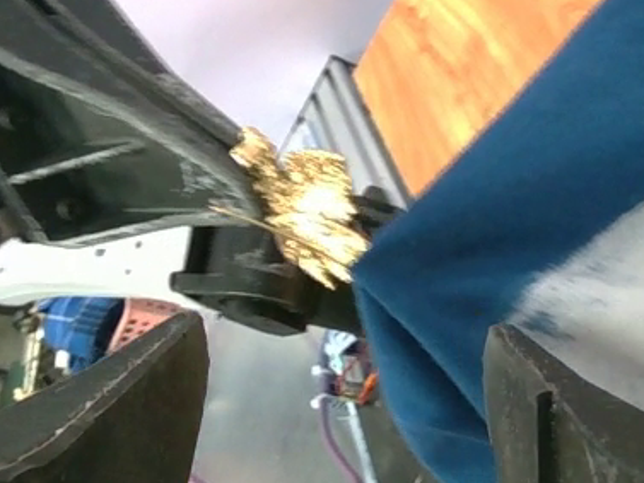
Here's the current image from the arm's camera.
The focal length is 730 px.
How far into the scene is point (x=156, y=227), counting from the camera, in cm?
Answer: 20 cm
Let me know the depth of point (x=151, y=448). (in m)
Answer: 0.11 m
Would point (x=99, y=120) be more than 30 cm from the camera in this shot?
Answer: No
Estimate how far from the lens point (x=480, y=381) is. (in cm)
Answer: 16 cm
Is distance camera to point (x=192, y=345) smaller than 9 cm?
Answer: No
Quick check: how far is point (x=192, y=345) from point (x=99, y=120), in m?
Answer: 0.08 m
